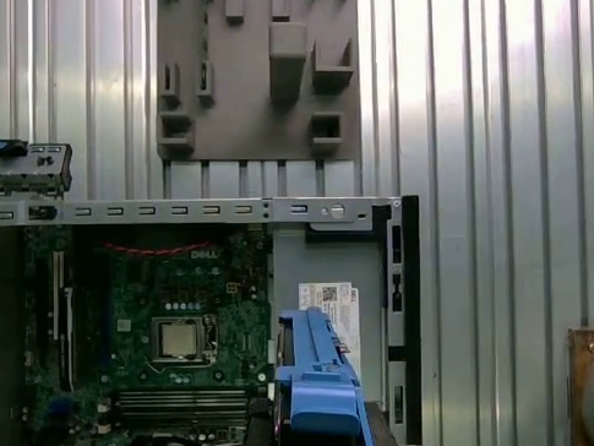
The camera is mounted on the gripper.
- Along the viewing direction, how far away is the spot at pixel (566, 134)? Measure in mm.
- Approximately 521 mm.
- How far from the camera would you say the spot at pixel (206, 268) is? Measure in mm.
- That's 483 mm.
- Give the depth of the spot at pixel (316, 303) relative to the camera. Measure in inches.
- About 13.7 in from the camera.
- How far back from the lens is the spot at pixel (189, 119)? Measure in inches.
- It's about 18.5 in away.
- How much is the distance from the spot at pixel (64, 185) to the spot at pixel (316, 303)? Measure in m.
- Roughly 0.214 m.
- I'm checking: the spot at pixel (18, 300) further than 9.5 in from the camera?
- Yes.
